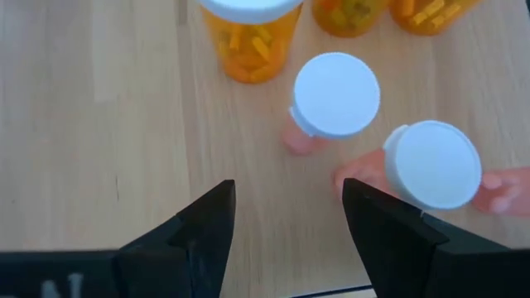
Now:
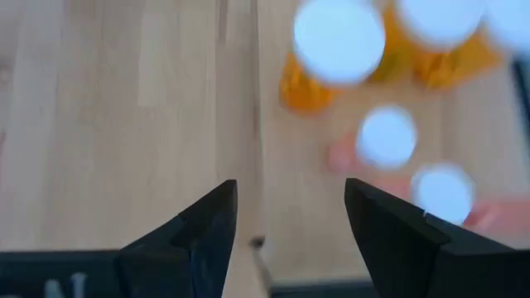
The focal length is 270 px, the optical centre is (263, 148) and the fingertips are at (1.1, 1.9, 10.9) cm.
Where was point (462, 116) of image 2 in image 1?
[461, 64]
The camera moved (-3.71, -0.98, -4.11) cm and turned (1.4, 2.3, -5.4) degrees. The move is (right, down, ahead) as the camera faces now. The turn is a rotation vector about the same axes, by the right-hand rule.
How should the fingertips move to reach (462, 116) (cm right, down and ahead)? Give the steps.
Same point in image 1: (461, 64)
Lens distortion: small
With the camera's turn undone = (461, 64) rotated by (-1.4, -2.3, 5.4) degrees = (450, 91)
Disparity in y = 91 - 116 = -25 px
Pixels from centre = 91 - 148 = -57 px
Depth = (focal length * move down - pixels from centre * move ahead) / disparity = (270 * (-0.98) - (-57) * (-4.11)) / (-25) = (-264.6 - 234.27) / (-25) = -498.87 / (-25) = 20.0 cm
Right of the camera ~ 15.0 cm
Down from the camera ~ -2.4 cm
From the fingertips = (right, down, depth) - fingertips = (15.0, -2.4, 20.0) - (1.1, 1.9, 10.9) = (13.9, -4.3, 9.1) cm
If I closed now, would that point be between the fingertips? no
